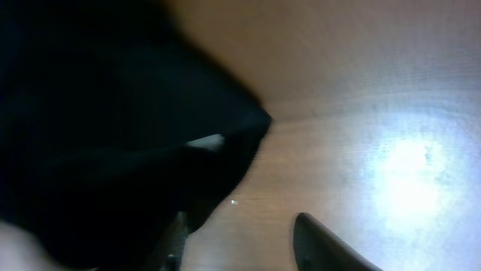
Question: How far away from the viewer does the black cloth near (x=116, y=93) sit? Roughly is fine.
Answer: 20 cm

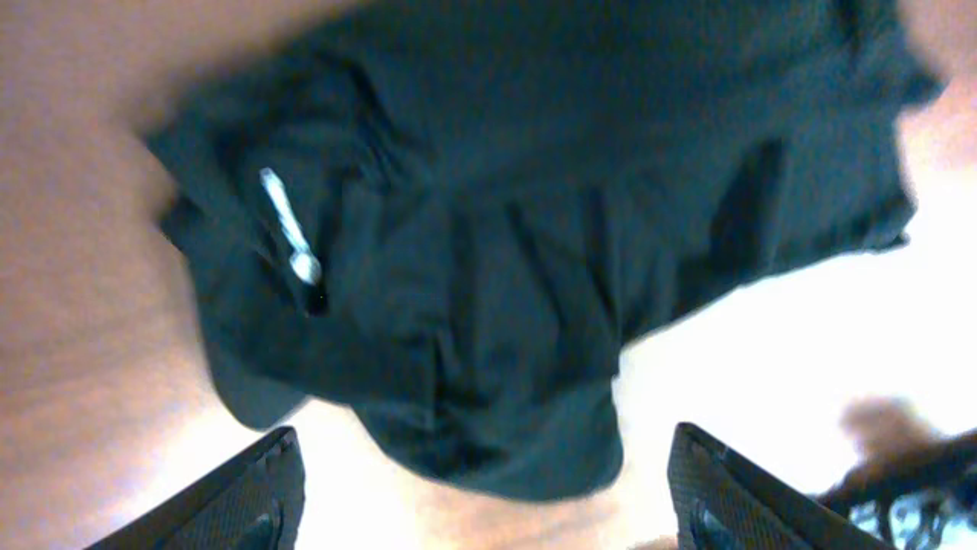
Question: How far away from the viewer does the black cloth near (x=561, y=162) sit? Roughly is fine.
Answer: 35 cm

